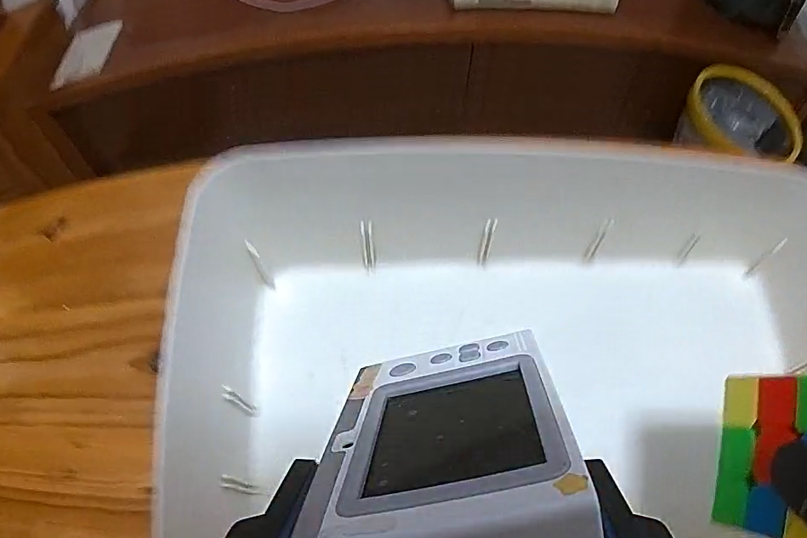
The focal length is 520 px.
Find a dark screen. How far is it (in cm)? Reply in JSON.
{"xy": [452, 450], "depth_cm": 10.4}
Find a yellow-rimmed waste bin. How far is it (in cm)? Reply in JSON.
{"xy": [746, 110], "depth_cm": 86.1}
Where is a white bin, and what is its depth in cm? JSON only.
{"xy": [529, 178], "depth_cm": 21.1}
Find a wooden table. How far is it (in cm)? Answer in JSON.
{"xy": [36, 382], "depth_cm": 22.9}
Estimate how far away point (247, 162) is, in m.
0.185
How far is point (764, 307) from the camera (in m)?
0.271
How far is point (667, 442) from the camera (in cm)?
24.2
